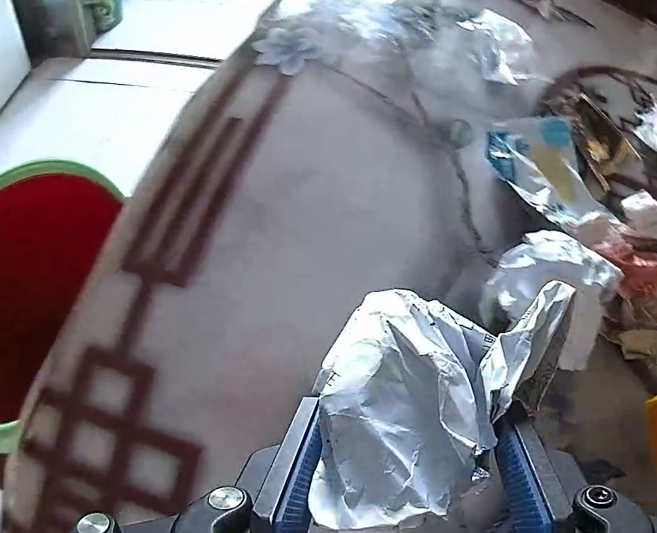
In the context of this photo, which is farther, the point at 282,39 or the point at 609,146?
the point at 282,39

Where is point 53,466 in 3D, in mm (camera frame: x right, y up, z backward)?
(-135, -90, -176)

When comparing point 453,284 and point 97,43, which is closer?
point 453,284

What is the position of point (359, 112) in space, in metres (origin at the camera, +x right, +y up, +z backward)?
(0.019, 0.104, -0.298)

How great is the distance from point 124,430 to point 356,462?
0.143 m

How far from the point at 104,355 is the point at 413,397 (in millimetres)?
170

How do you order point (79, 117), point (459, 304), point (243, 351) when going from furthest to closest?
point (79, 117) → point (459, 304) → point (243, 351)

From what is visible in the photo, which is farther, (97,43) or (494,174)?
(97,43)

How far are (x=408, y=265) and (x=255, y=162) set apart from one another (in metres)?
0.110

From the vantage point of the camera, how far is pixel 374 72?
323mm

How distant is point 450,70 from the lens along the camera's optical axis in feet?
1.100

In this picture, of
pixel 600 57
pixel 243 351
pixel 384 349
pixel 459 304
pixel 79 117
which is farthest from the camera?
pixel 79 117

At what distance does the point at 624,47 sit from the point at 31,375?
78.9cm

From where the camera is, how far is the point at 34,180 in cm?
35.4

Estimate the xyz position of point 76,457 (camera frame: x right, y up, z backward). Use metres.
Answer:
(-0.122, -0.085, -0.179)

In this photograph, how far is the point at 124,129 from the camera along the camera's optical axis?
1.278m

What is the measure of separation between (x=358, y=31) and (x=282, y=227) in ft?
0.685

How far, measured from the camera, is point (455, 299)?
23.4cm

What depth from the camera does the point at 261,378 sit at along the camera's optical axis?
0.677 ft

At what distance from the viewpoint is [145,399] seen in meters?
0.196

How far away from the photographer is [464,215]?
26.2 centimetres

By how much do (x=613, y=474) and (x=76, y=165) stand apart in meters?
0.449

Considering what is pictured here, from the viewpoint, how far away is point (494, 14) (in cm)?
33.3
